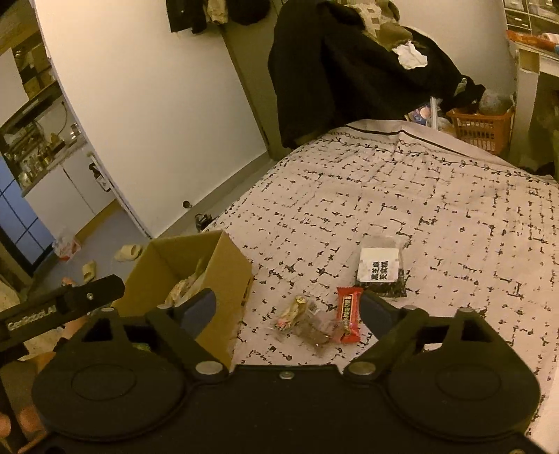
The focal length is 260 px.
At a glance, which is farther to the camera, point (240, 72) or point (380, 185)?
point (240, 72)

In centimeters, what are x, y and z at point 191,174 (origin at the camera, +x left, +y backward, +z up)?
(53.1, -138.0, 31.2)

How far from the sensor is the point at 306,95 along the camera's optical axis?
53.6 centimetres

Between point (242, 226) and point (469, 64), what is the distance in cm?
83.1

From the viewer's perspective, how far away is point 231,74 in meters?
1.330

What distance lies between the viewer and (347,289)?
0.297m

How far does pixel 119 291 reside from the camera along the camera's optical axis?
155mm

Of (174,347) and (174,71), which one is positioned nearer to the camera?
(174,347)

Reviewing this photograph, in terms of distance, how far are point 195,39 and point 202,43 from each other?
0.170ft

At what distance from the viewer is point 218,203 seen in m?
1.516

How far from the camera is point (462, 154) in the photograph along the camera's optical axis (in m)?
0.409

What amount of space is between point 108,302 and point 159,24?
1.464 metres

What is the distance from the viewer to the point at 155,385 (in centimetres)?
4.5

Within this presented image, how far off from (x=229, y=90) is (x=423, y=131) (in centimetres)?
125.8

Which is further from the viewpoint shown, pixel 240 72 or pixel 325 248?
pixel 240 72

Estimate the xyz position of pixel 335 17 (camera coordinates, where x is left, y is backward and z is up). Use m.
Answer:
(-0.105, -0.415, 0.457)

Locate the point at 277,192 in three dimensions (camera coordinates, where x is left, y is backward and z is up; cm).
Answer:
(1.8, -50.4, 7.2)

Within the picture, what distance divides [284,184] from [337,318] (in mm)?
319

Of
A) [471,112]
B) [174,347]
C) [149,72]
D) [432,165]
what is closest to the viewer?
[174,347]

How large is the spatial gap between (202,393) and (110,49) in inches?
57.02

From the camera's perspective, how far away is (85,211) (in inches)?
74.80

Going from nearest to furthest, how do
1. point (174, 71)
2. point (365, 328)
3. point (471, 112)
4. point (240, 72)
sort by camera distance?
1. point (365, 328)
2. point (471, 112)
3. point (174, 71)
4. point (240, 72)

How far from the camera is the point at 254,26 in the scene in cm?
102.8
